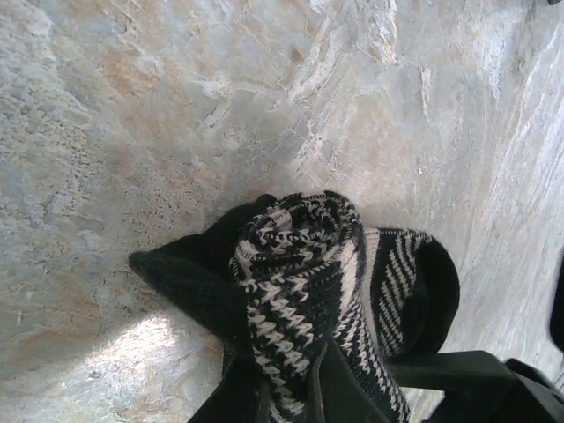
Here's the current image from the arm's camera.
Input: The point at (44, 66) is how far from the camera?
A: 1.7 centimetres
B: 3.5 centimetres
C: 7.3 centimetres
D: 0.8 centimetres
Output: C
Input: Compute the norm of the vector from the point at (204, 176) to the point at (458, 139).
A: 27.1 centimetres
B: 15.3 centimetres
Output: B
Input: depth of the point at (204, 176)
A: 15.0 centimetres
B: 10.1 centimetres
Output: B
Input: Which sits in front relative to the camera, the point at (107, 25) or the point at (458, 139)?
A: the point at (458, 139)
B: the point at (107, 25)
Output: B
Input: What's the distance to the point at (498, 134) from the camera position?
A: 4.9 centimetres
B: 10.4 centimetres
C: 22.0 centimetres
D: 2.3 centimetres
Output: C
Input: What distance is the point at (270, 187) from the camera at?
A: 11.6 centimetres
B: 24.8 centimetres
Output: A
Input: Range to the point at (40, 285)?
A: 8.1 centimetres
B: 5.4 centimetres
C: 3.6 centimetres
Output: A
